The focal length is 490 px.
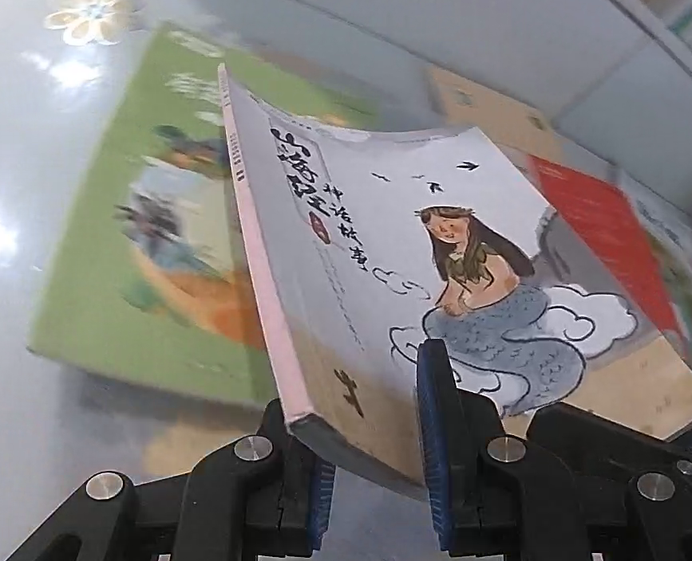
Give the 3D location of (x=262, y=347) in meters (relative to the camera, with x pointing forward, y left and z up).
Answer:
(0.207, 0.035, -0.029)

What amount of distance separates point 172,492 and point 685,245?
67.2 cm

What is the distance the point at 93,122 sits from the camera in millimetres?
238

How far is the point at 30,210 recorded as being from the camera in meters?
0.200

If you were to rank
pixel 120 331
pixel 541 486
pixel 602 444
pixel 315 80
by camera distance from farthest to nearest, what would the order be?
pixel 315 80 → pixel 120 331 → pixel 602 444 → pixel 541 486

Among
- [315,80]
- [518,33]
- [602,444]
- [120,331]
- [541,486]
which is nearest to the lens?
[541,486]

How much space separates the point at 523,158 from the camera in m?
0.417

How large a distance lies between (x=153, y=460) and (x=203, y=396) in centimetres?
3.5

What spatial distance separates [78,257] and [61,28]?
0.188m

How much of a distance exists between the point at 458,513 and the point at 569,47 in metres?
0.491

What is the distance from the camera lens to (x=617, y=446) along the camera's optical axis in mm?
123

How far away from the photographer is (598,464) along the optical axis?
122 millimetres

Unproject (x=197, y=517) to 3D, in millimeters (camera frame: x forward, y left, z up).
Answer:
(66, 23, -36)

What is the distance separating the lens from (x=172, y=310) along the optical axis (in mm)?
195

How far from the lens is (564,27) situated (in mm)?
403

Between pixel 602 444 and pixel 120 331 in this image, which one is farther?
pixel 120 331

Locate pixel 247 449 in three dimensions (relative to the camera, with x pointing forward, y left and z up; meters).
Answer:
(0.083, 0.018, -0.030)

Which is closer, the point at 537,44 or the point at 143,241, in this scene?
the point at 143,241

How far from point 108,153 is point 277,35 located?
0.672ft

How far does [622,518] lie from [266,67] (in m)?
0.306

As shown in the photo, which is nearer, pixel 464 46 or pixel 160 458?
pixel 160 458

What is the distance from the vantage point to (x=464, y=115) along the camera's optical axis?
0.413m

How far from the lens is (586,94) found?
477 mm
